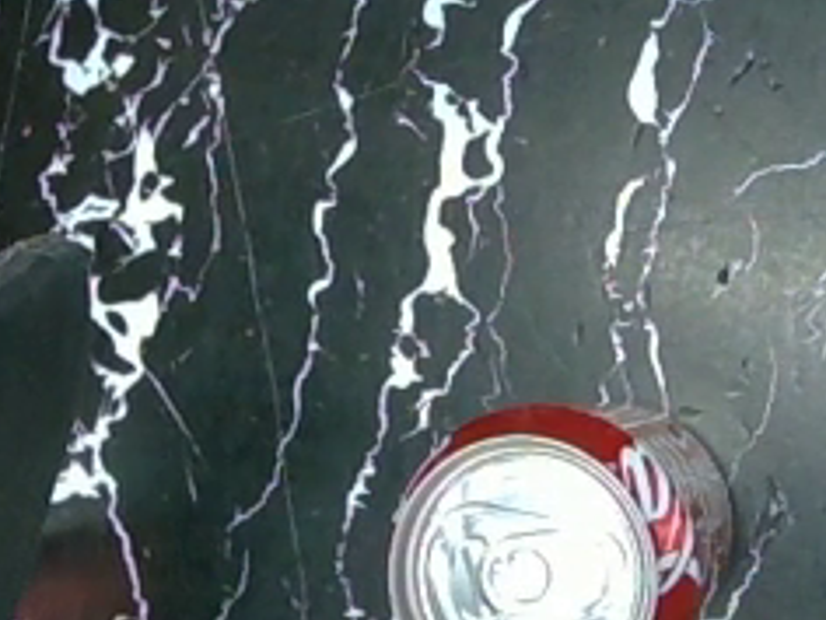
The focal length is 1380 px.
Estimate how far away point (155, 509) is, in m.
0.408
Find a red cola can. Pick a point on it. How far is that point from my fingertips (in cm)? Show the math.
Where the fingertips would meet: pixel (473, 263), depth: about 14.9 cm
Red cola can: pixel (565, 534), depth: about 26.8 cm
Ahead = object depth - fingertip depth = 26.8 - 14.9 = 11.9 cm
Right of the fingertips: about 1.1 cm
Down from the fingertips: about 6.6 cm
Total distance = sqrt(ahead^2 + right^2 + down^2) = sqrt(11.9^2 + 1.1^2 + 6.6^2) = 13.7 cm
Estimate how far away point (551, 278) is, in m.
0.397
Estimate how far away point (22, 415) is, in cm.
12.7
